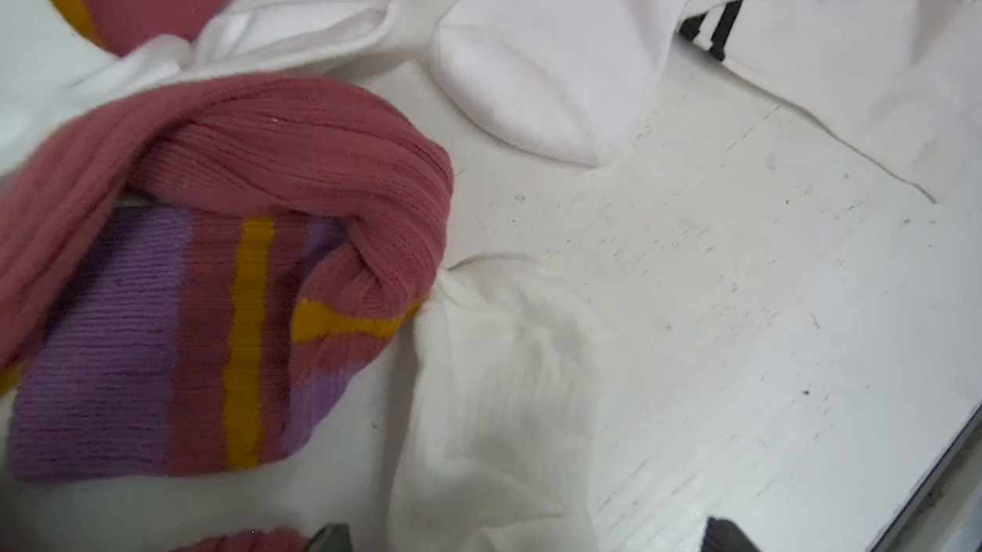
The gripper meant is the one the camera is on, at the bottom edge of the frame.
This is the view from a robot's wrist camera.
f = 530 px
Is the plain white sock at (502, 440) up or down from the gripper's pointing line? Move the gripper down.
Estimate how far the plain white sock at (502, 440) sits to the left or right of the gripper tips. Approximately 8 millimetres left.
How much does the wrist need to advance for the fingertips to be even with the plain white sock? 57 millimetres ahead.
